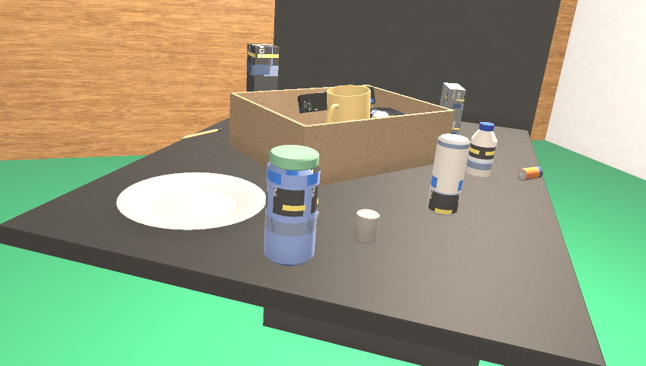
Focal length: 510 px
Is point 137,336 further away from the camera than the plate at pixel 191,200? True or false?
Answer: true
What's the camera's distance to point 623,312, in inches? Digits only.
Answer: 92.0
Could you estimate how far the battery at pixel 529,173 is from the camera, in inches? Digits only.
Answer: 42.5
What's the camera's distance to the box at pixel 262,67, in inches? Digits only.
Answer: 55.8
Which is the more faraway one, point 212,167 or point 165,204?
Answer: point 212,167
